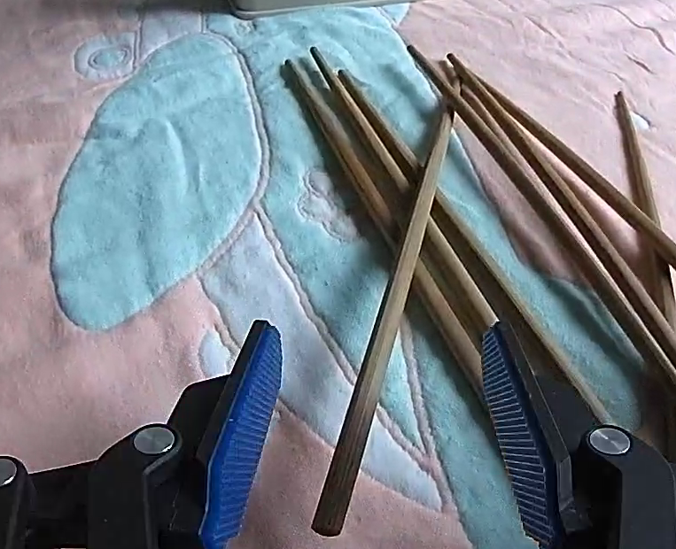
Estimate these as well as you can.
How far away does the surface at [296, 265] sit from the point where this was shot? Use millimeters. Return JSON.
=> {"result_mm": 199}
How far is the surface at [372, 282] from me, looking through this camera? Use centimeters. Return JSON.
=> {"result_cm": 19.5}
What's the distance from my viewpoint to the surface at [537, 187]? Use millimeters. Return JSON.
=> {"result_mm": 219}
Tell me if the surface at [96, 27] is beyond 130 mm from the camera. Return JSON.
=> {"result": true}
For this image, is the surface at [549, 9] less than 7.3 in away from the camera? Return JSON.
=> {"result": false}
